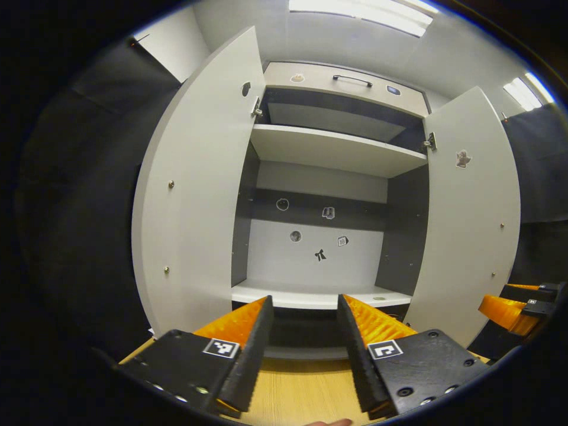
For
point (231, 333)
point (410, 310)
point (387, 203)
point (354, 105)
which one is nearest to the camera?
point (231, 333)

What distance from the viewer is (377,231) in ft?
2.02

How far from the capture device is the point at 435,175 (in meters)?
0.33

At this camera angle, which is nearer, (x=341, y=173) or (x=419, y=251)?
(x=419, y=251)

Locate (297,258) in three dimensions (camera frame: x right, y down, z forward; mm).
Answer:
(42, 177, 623)

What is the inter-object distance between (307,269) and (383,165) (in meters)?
0.46

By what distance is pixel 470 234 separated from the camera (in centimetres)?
21.7

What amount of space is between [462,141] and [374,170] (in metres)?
0.32

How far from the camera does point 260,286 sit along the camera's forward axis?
1.704ft

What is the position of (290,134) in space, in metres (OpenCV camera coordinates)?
(0.010, -0.200, 0.393)

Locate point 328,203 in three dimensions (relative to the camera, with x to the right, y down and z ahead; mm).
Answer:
(151, -36, 628)

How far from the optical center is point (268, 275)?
623mm

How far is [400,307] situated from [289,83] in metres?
0.74

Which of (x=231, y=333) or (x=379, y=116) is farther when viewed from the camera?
(x=379, y=116)

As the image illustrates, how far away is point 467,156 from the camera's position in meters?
0.22

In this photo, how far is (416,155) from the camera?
0.36 m

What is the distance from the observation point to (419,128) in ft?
1.27

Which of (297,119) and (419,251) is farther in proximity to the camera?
(297,119)

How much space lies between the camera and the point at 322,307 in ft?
1.21

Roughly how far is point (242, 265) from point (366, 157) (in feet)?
1.67

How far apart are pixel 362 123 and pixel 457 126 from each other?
0.31 meters

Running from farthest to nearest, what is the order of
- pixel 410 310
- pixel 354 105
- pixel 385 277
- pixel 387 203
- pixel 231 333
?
pixel 387 203 > pixel 385 277 > pixel 354 105 > pixel 410 310 > pixel 231 333

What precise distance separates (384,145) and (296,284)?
55.2 cm
